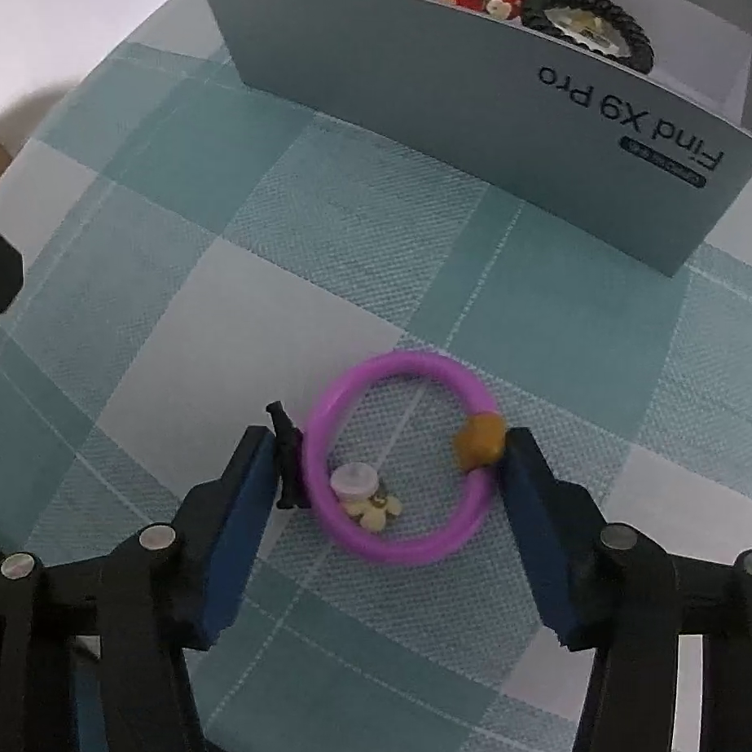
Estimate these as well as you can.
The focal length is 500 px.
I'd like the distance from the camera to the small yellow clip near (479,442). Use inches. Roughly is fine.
4 in
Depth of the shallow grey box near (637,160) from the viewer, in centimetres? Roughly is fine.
11 cm
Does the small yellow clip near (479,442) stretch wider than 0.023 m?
No
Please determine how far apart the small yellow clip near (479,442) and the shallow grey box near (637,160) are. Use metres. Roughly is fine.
0.08 m
